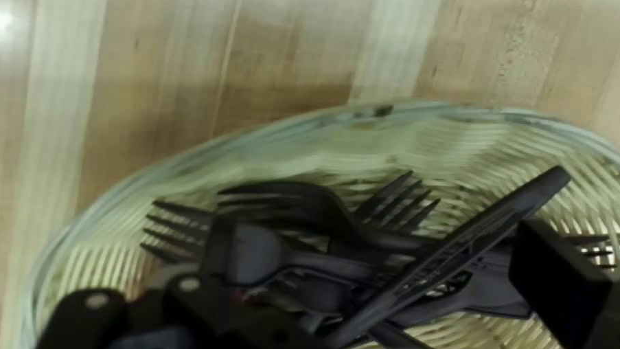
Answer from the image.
Which object lies further away from the lens, the point at x=480, y=8 or the point at x=185, y=295?
(1) the point at x=480, y=8
(2) the point at x=185, y=295
1

Tell me the distance from the viewpoint to the basket at x=483, y=147.
(1) 19 cm
(2) 6 cm
(3) 34 cm
(4) 10 cm
1

Depth estimate for the point at x=60, y=149, please.
(1) 12 cm
(2) 22 cm
2

Say the depth of the point at x=390, y=196.
(1) 41 cm
(2) 22 cm
2

what depth is the point at x=8, y=343 at
(1) 5 cm
(2) 24 cm
(3) 11 cm
2

Depth reading at the point at x=421, y=112?
(1) 50 cm
(2) 29 cm
(3) 17 cm
3

